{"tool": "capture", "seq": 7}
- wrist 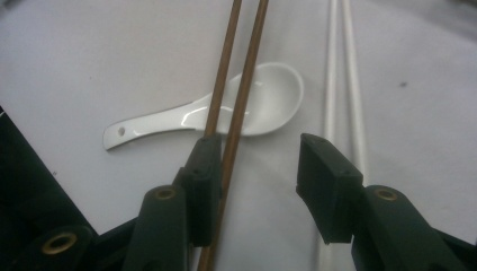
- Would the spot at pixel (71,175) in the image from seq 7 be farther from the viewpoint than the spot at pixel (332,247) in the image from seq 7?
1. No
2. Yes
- 2
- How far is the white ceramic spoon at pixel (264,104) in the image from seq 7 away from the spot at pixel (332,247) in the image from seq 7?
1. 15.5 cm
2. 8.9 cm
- 2
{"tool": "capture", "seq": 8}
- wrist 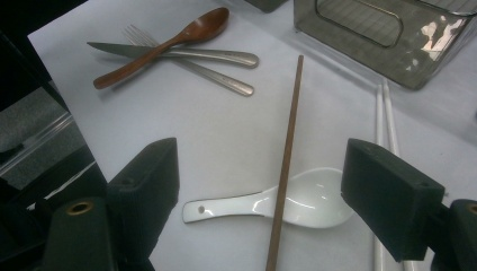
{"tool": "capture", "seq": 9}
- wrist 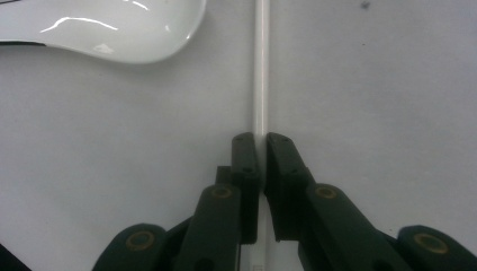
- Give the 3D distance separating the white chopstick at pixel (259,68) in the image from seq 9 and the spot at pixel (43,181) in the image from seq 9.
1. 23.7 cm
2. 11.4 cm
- 2
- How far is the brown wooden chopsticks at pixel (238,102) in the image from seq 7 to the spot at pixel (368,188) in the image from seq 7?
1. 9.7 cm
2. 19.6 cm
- 1
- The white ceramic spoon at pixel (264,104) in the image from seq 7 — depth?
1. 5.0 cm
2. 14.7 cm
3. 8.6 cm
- 2
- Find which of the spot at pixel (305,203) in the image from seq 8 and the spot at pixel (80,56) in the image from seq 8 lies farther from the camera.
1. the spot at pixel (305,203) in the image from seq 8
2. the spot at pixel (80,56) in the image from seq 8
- 2
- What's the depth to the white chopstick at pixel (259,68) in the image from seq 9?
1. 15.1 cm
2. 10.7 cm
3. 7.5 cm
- 2
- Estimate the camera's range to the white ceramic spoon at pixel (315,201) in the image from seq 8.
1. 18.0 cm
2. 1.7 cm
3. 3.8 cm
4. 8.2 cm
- 1
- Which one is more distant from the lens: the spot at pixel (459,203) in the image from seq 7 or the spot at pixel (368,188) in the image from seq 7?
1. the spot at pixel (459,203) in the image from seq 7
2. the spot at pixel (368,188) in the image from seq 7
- 1
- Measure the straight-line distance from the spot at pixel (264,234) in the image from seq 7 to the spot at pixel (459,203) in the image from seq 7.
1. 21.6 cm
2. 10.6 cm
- 2
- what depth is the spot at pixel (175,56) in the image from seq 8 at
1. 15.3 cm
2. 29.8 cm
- 2
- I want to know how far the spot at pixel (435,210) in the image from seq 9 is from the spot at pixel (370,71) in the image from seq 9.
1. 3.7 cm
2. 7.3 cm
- 2
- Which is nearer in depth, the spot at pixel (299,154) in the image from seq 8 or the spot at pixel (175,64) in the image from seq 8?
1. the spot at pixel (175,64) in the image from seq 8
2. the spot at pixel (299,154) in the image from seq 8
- 2
